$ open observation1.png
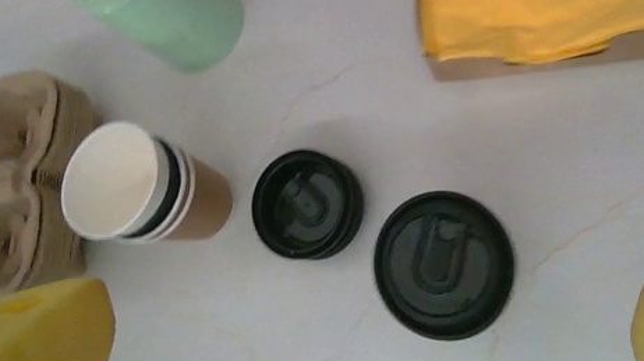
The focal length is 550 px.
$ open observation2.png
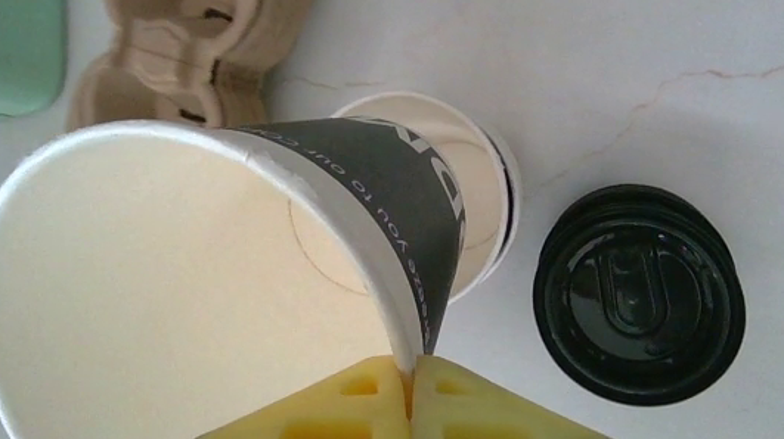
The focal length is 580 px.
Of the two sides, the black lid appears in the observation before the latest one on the right.
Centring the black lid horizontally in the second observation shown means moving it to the left.
